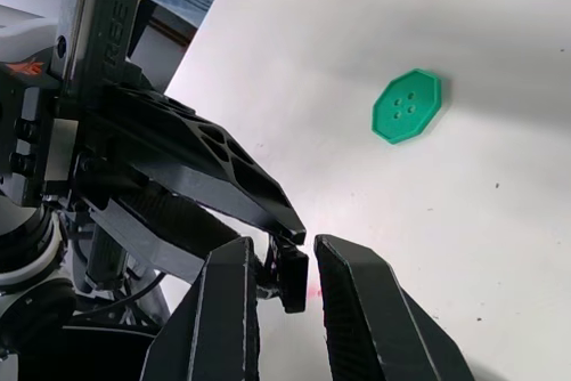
To grasp the green round disc, what opening width is needed? A rough figure will do.
Answer:
Approx. 4 centimeters
Estimate the distance between the camera and the green round disc. A rough figure will do.
Answer:
Approx. 26 centimeters
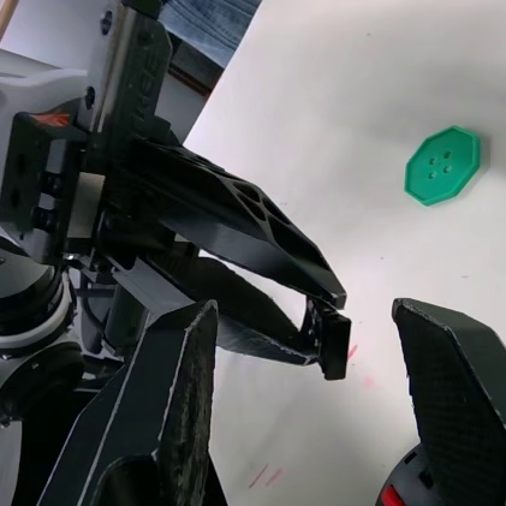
To grasp the green disc, what opening width is needed? A rough figure will do.
Answer:
Approx. 4 centimeters
Estimate the distance between the camera and the green disc. A rough figure will do.
Answer:
Approx. 26 centimeters
